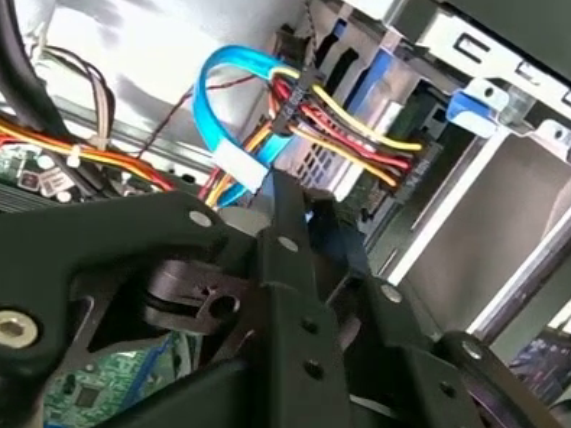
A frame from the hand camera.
**Need depth of the spot at pixel [558, 36] from the camera. Give it in meters. Digits only.**
0.177

**I need to know which of the spot at pixel [146, 200] and the spot at pixel [347, 252] is farther from the camera.**
spot at pixel [347, 252]

**How much further away from here is the spot at pixel [557, 245] than the spot at pixel [103, 219]? Give it in meters. Digits only.**
0.130

**What's the depth of the spot at pixel [388, 386] in this frame? Give it in meters. Digits only.**
0.099

**Give me the direct distance from the spot at pixel [146, 200] to the spot at pixel [557, 245]. Give it in meters. Digits only.**
0.178

**Tell me the distance between the camera and the spot at pixel [422, 266]. Give it in meters. Digits only.**
0.321

**Give an estimate of the distance between the spot at pixel [103, 219] and the spot at pixel [558, 36]. Give it in meters. Digits only.**
0.148

**Distance of the spot at pixel [388, 386] relative to the spot at pixel [422, 266]? Give it in meters. Digits only.**
0.229

